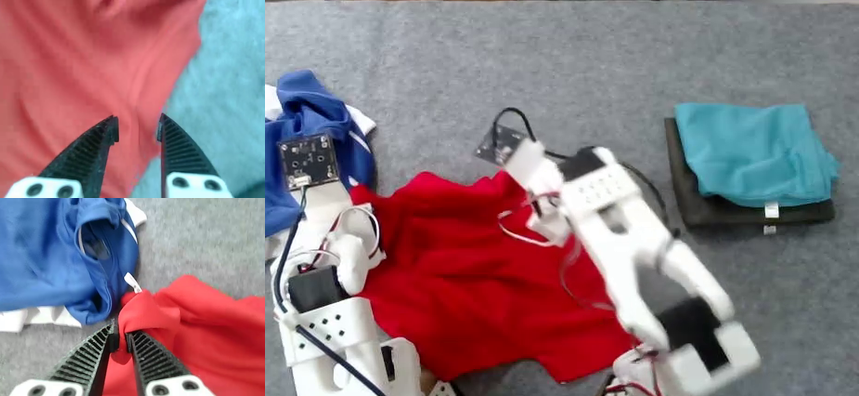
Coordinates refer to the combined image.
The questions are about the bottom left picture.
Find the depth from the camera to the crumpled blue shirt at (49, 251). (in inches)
8.0 in
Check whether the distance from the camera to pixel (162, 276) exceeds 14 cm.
yep
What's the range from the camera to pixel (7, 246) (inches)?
7.4 in
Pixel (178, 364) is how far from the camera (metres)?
0.088 m
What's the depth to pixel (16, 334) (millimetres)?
219 mm
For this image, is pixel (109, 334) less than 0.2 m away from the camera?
yep
